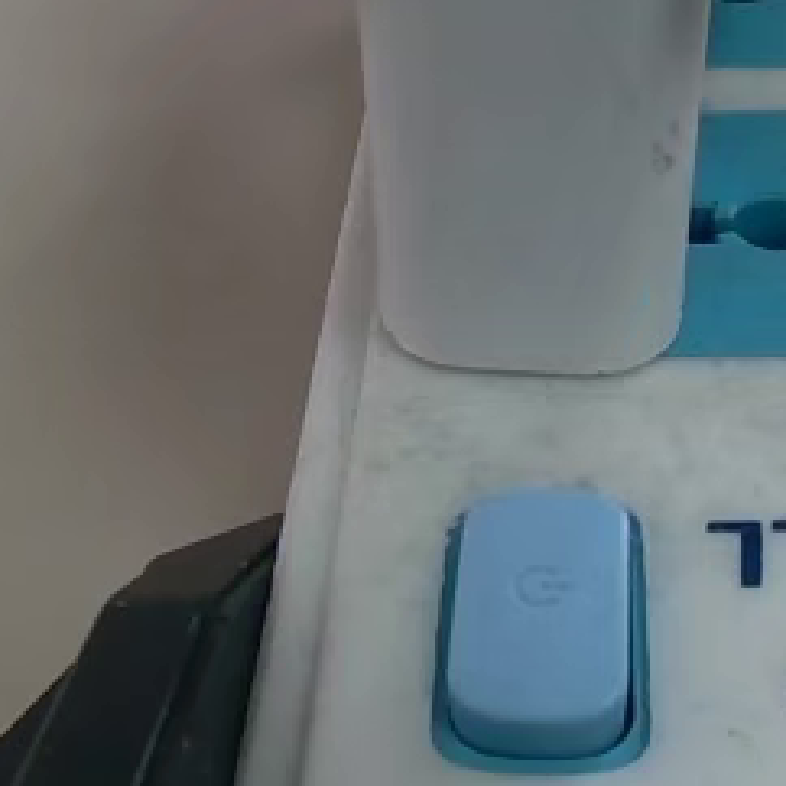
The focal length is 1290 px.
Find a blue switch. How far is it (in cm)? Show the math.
Position in the image: (540, 664)
Edges: (448, 625), (642, 634)
Apparent size = sqrt((642 - 448)^2 + (634 - 625)^2) = 194 px
Physical size ≈ 1.2 cm
Depth = focal length * physical size / apparent size = 1290 * 1.2 / 194 = 8.0 cm
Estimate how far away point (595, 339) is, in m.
0.098
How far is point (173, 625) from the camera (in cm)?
8.0
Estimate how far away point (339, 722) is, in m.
0.078
